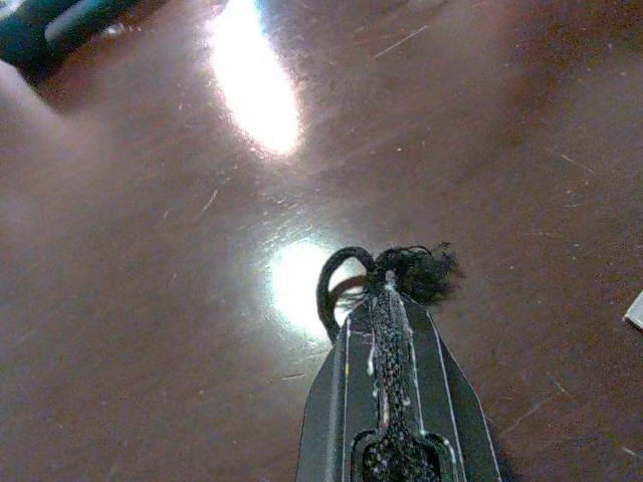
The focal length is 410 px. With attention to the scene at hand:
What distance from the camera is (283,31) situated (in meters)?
0.208

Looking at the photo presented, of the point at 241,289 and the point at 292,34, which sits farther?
the point at 292,34

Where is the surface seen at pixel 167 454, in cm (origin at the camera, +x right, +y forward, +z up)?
(-4.5, 11.6, -6.1)

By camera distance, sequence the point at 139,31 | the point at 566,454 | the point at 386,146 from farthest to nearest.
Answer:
the point at 139,31 → the point at 386,146 → the point at 566,454

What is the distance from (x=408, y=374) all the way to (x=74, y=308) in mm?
130

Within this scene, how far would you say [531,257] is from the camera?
0.117 m

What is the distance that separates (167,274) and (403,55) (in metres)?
0.130

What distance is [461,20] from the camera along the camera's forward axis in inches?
6.90

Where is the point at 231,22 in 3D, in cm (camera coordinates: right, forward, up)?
(-5.2, 22.9, 12.2)

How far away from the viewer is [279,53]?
0.199m

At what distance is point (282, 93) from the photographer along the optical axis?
0.596 ft

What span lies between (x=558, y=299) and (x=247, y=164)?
118 mm

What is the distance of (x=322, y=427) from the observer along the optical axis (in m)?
0.068

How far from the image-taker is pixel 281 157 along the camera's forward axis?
0.162 meters

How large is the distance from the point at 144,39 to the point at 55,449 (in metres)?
0.229

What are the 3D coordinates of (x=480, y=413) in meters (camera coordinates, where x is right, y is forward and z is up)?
(0.026, 0.069, -0.029)

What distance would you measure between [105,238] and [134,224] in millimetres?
13

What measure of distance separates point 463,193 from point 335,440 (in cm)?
9.3

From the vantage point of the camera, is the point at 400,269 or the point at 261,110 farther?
the point at 261,110

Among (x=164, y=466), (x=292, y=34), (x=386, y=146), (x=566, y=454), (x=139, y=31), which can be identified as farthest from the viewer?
(x=139, y=31)

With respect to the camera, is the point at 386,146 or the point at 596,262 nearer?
the point at 596,262

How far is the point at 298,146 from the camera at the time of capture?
0.531 feet

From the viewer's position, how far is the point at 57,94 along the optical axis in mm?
245
